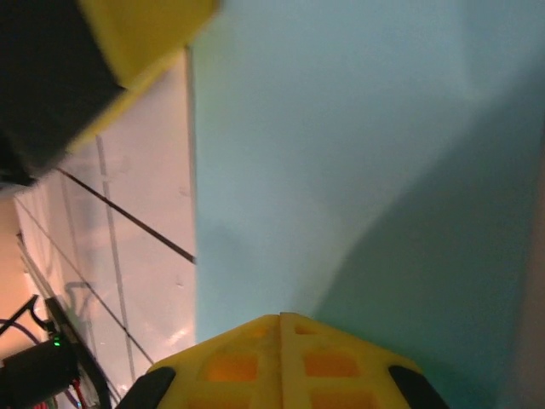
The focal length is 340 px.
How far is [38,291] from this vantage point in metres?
0.565

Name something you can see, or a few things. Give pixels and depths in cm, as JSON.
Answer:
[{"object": "paper", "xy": [341, 128], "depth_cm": 7.8}]

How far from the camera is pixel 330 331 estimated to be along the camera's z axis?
0.255ft

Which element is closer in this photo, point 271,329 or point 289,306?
point 271,329

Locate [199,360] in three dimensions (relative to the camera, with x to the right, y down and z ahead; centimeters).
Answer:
(-1.5, 3.1, 6.8)

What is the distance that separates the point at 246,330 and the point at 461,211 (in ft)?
0.176

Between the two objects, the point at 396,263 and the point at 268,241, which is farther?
the point at 268,241

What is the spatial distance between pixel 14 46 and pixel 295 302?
0.096 metres

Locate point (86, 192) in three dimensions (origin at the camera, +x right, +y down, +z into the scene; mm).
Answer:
(-131, -11, 236)

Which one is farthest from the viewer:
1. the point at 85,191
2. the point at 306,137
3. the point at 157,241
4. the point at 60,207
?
the point at 60,207

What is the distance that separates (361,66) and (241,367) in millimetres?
70

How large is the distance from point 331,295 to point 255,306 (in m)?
0.037

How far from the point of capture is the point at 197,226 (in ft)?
0.445

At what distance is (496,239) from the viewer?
61 millimetres

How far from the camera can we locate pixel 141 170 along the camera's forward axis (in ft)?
0.531

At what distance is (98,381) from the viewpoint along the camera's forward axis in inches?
13.36

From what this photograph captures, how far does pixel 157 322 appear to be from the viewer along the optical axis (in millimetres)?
194

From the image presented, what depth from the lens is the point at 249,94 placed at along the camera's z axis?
0.098 meters
